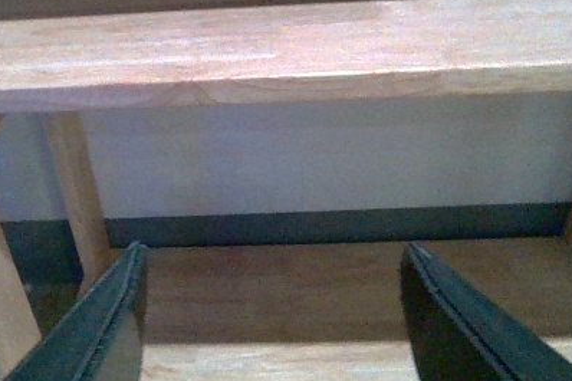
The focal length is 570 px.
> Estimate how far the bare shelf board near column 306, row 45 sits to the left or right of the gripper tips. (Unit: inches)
The off-center distance of the bare shelf board near column 306, row 45 from the gripper centerline is 1.6 inches to the right.
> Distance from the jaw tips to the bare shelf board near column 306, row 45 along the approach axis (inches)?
The remaining forward travel before the fingers are even with the bare shelf board near column 306, row 45 is 9.3 inches.
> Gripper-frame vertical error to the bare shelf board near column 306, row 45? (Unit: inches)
The gripper's vertical error to the bare shelf board near column 306, row 45, expressed in its own frame, is 2.0 inches down.
